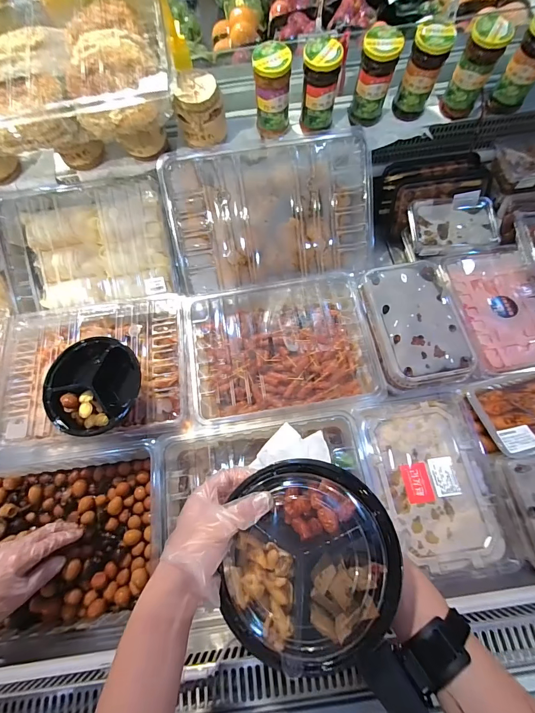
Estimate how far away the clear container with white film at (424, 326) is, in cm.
66.1
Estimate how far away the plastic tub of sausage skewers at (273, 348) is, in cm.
69.5
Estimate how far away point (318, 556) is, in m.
0.311
